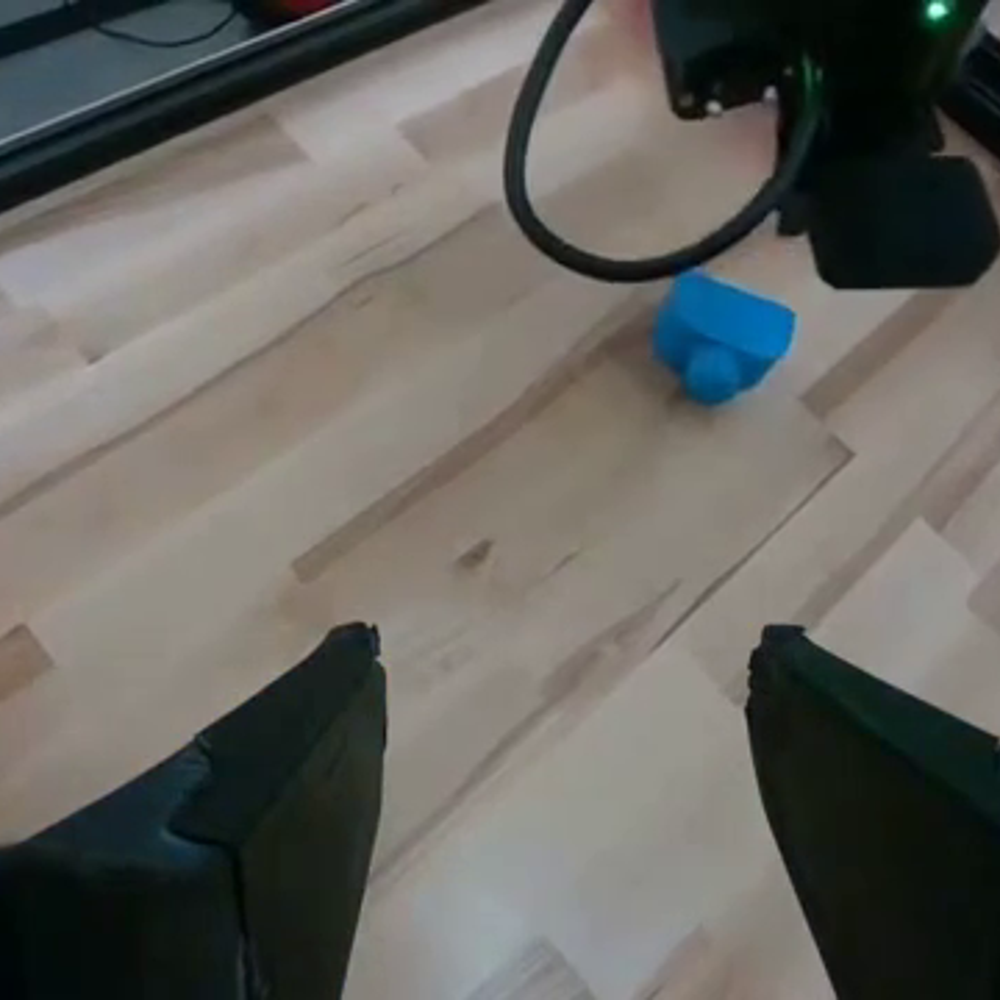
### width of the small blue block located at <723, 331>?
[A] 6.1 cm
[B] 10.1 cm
A

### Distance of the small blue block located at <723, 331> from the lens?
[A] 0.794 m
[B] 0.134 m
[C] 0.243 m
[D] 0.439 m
D

